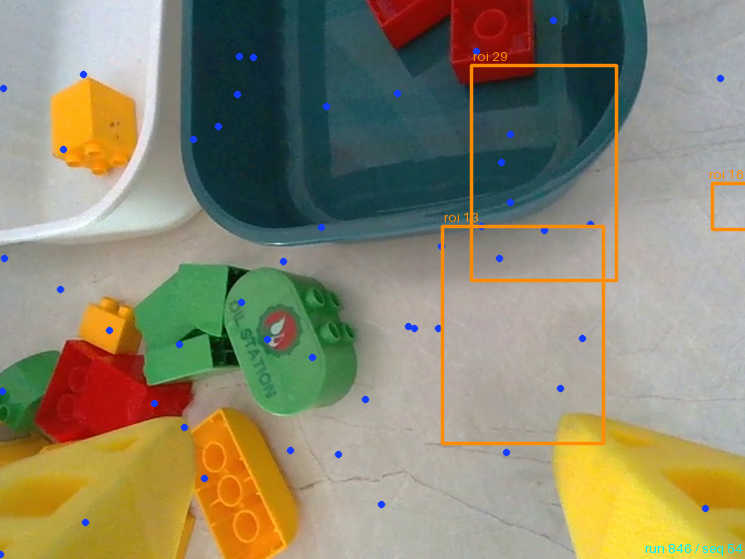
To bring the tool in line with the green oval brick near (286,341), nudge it left.
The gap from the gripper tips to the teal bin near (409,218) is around 8.0 cm.
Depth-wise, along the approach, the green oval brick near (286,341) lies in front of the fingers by 10.1 cm.
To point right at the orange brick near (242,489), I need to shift 5.4 cm to the left and 11.2 cm down.
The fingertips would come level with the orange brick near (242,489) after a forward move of 7.9 cm.
